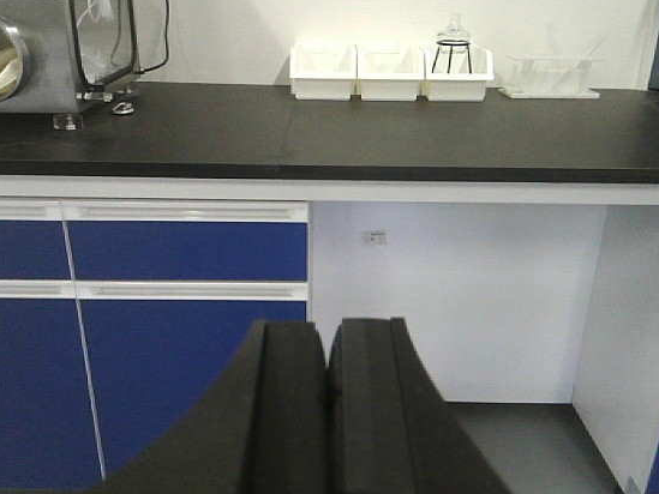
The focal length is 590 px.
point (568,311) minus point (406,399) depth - 1.333 meters.
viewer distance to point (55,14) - 0.961 meters.
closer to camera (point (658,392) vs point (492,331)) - Point (658,392).
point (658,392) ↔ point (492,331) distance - 0.385 meters.
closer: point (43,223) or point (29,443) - Point (43,223).
